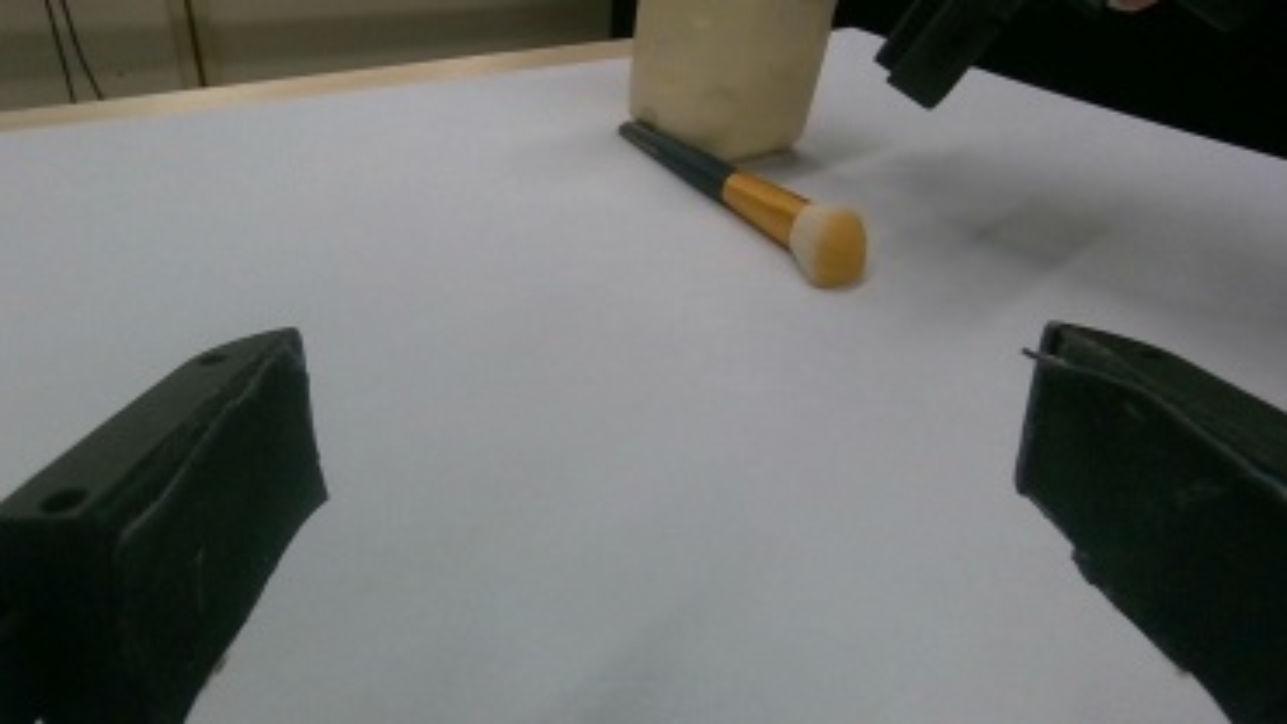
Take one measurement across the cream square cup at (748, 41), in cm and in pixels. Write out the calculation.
Real size: about 9.9 cm
Endpoints: (637, 16), (823, 58)
Size in pixels = sqrt((823 - 637)^2 + (58 - 16)^2) = 191 px
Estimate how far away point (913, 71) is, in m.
0.323
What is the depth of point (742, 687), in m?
0.163
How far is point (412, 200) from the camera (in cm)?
33.7
